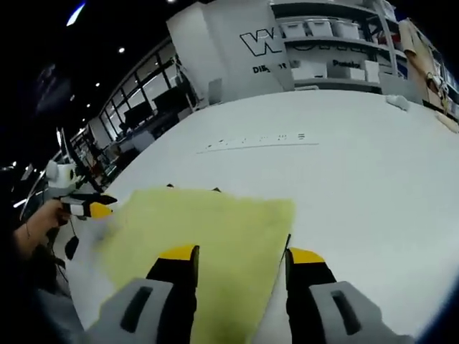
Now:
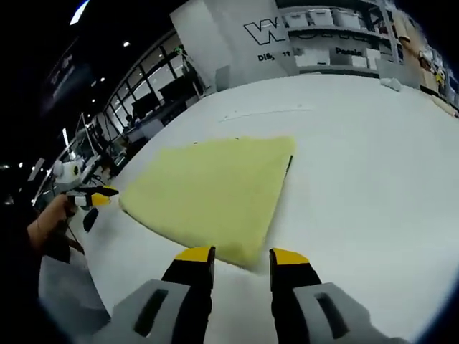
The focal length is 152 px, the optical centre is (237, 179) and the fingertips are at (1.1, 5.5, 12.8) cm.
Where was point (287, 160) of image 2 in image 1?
[285, 238]
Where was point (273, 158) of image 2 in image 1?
[269, 235]
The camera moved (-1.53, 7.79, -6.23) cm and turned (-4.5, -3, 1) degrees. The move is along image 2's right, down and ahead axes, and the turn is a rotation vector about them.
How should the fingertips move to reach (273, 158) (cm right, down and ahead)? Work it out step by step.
In image 1: (269, 235)
Lens distortion: small
With the camera's turn undone = (269, 235) rotated by (4.5, 3, -1) degrees = (277, 222)
Disparity in y = 222 - 158 = 64 px
Pixels from centre = 222 - 179 = 43 px
Depth = (focal length * move down - pixels from centre * move ahead) / disparity = (152 * 7.79 - 43 * (-6.23)) / 64 = (1184.08 - (-267.89)) / 64 = 1451.97 / 64 = 22.7 cm
Right of the camera ≈ 5.5 cm
Down from the camera ≈ -3.3 cm
Offset = (right, down, depth) - fingertips = (5.5, -3.3, 22.7) - (1.1, 5.5, 12.8) = (4.4, -8.8, 9.9) cm
Would the fingertips close on that exact spot? no
